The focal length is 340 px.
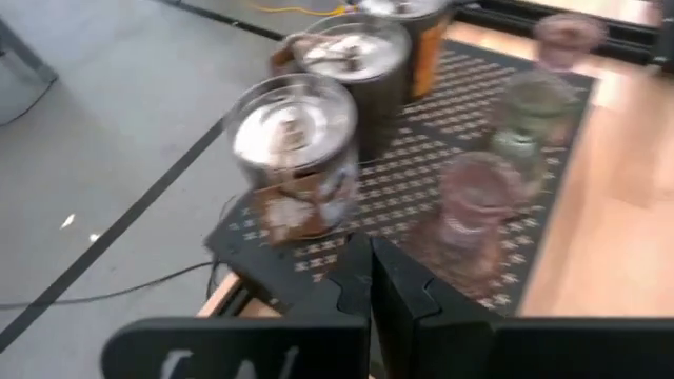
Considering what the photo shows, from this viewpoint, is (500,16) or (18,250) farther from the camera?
(18,250)

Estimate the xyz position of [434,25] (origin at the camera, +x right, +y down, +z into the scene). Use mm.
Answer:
(72, -127, 258)

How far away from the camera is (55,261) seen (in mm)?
1346

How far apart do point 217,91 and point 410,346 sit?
1976 mm

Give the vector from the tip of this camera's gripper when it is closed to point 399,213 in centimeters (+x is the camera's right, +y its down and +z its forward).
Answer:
(3.6, -0.3, 15.4)

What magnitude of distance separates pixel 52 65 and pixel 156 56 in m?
0.648

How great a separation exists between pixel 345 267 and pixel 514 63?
0.351m

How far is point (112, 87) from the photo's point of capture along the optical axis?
1.915m

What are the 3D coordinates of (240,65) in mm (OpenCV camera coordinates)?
(-565, -724, 1937)

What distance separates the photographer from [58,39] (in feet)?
7.234

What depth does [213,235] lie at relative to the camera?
0.265 meters

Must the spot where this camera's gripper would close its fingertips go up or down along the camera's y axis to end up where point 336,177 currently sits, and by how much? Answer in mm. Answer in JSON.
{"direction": "up", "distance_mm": 29}

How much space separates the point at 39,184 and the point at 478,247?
2.019 m

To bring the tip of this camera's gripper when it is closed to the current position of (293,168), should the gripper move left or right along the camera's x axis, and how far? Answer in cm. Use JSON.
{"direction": "left", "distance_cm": 3.5}

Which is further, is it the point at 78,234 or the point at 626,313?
the point at 78,234

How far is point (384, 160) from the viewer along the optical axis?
11.48 inches

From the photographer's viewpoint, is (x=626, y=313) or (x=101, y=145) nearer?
(x=626, y=313)

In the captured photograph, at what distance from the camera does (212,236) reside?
26.5 centimetres

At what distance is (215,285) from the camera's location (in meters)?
1.237

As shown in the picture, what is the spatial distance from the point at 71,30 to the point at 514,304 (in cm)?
302.6

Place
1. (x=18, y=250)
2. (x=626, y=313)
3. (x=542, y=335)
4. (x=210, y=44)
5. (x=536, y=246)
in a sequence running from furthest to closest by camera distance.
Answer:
(x=210, y=44) → (x=18, y=250) → (x=626, y=313) → (x=536, y=246) → (x=542, y=335)

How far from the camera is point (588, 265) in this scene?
14.30 inches

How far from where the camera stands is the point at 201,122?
5.601 ft

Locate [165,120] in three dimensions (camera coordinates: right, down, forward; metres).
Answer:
(-0.891, -0.370, 1.737)

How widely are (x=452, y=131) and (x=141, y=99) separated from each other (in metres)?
1.989

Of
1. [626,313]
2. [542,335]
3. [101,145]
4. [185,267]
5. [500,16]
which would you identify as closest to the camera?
[542,335]

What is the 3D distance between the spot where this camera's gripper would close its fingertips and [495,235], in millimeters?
129
